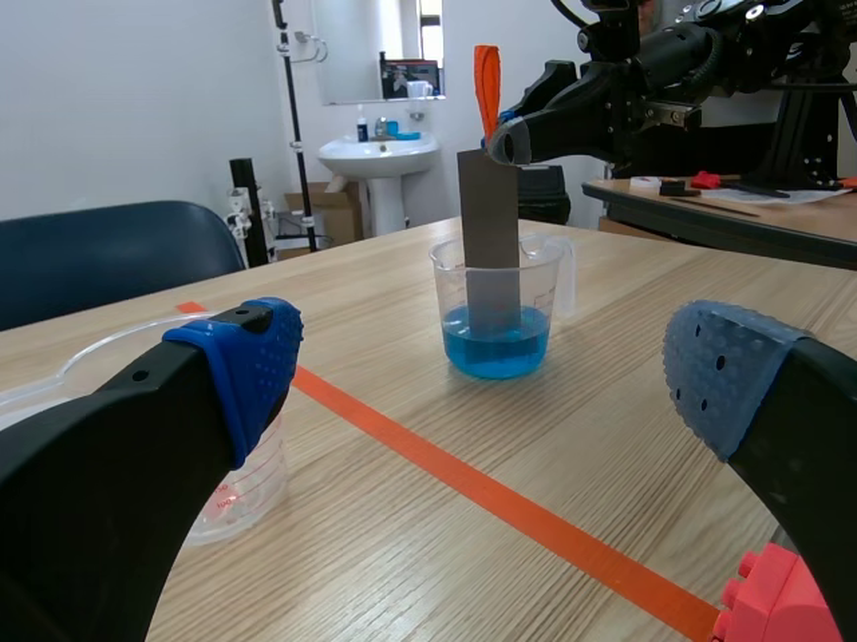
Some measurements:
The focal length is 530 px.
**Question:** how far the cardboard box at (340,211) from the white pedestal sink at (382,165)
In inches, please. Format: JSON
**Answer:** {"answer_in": 13.4}

